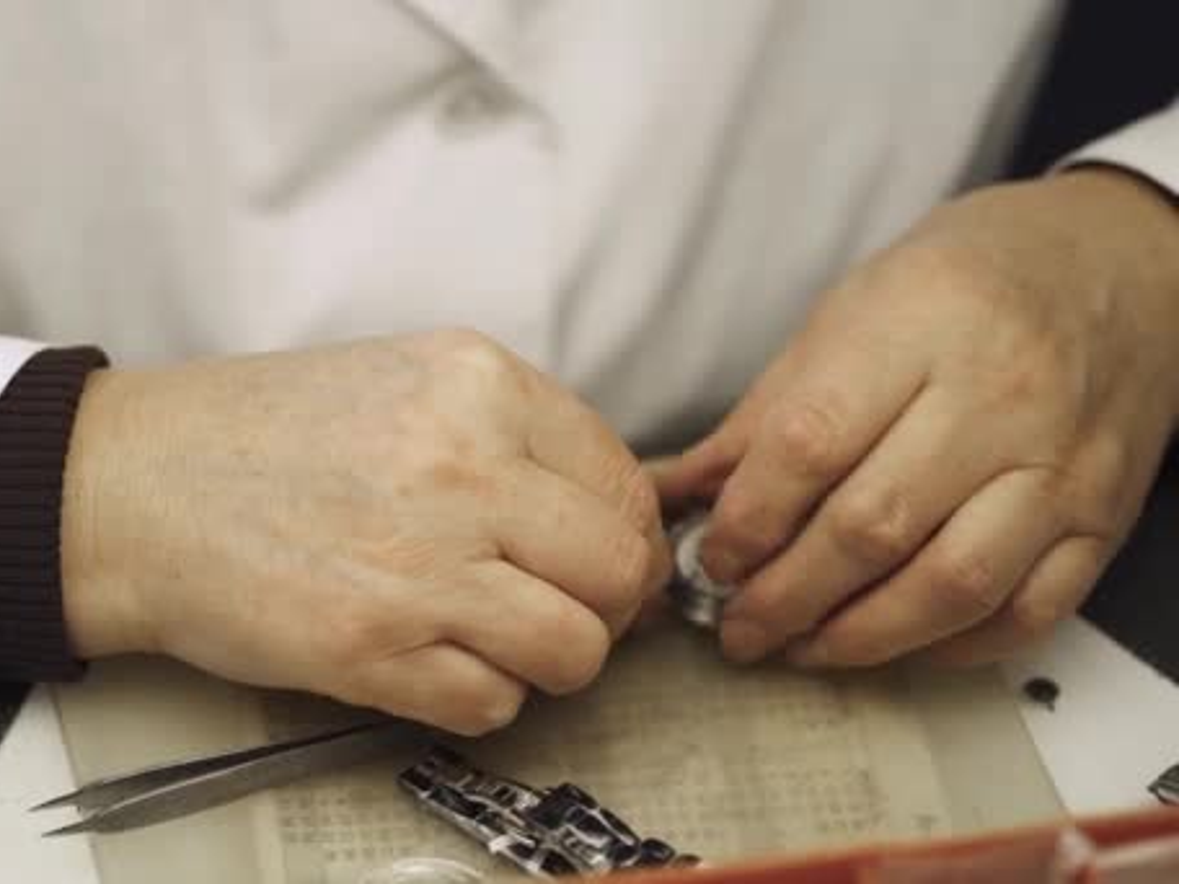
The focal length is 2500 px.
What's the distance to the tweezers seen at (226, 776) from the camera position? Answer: About 45.0 cm
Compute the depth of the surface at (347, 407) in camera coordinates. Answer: About 45.6 cm
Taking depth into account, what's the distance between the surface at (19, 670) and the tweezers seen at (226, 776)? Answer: About 4.6 cm
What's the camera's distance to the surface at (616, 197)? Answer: About 50.5 cm
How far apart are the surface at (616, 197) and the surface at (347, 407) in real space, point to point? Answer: About 8.5 cm
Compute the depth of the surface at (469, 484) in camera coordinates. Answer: About 44.6 cm
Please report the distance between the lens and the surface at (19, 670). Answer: About 46.4 cm
